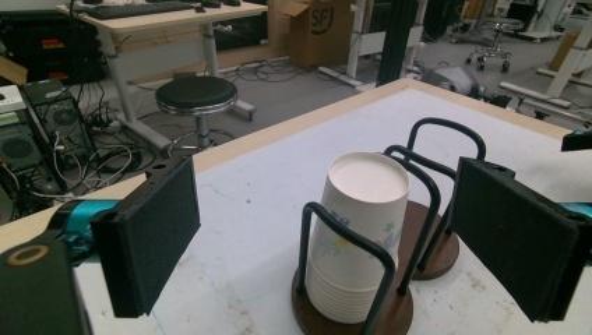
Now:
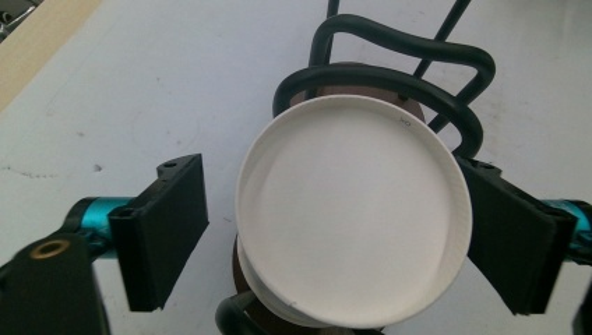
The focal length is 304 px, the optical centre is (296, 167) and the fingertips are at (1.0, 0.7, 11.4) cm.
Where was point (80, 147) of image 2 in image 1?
[245, 189]
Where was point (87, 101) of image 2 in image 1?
[259, 172]
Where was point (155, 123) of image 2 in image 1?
[287, 193]
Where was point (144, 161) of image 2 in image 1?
[272, 208]
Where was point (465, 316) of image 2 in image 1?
out of view
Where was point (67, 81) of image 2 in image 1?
[255, 161]
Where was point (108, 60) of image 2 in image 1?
[278, 159]
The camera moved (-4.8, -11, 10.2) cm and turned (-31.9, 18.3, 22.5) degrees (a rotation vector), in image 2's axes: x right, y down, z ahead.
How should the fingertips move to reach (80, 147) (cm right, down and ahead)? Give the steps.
In image 1: (245, 189)
Lens distortion: small
Without the rotation = (245, 189) rotated by (31.9, -18.3, -22.5) degrees = (101, 49)
Shift in y = 49 − 147 = -98 px
Pixels from centre = 49 − 167 = -118 px
Depth = (focal length × move down − pixels from centre × move ahead) / shift = (304 × (-11) − (-118) × 10.2) / (-98) = (-3344 − (-1203.6)) / (-98) = -2140.4 / (-98) = 21.8 cm
Right of the camera ≈ -15.7 cm
Down from the camera ≈ -1.5 cm
From the fingertips = (right, down, depth) − fingertips = (-15.7, -1.5, 21.8) − (1.0, 0.7, 11.4) = (-16.7, -2.2, 10.4) cm
Between the fingers? no
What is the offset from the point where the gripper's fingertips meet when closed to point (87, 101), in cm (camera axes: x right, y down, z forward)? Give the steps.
In image 1: (259, 172)
Lens distortion: small
Without the rotation = (259, 172) rotated by (31.9, -18.3, -22.5) degrees = (105, 21)
Shift in y = 21 − 101 = -80 px
Pixels from centre = 21 − 167 = -146 px
Depth = (focal length × move down − pixels from centre × move ahead) / shift = (304 × (-11) − (-146) × 10.2) / (-80) = (-3344 − (-1489.2)) / (-80) = -1854.8 / (-80) = 23.2 cm
Right of the camera ≈ -16.2 cm
Down from the camera ≈ -5.1 cm
From the fingertips = (right, down, depth) − fingertips = (-16.2, -5.1, 23.2) − (1.0, 0.7, 11.4) = (-17.2, -5.8, 11.8) cm
Between the fingers? no
